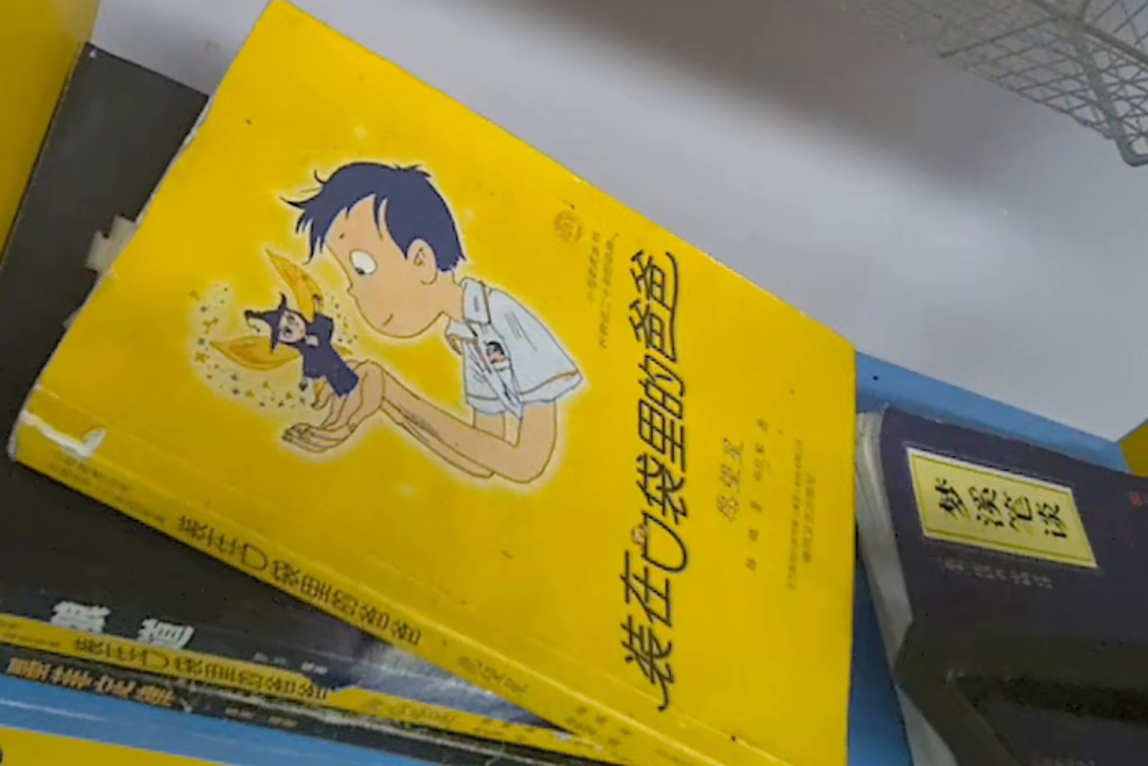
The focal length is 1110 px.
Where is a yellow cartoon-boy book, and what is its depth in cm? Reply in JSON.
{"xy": [400, 369], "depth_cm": 27.6}
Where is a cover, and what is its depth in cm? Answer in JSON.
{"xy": [1012, 540], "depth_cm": 40.5}
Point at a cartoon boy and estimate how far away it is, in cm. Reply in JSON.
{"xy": [378, 212], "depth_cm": 29.9}
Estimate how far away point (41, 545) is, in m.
0.233
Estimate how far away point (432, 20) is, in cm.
57.0
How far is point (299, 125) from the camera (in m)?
0.301
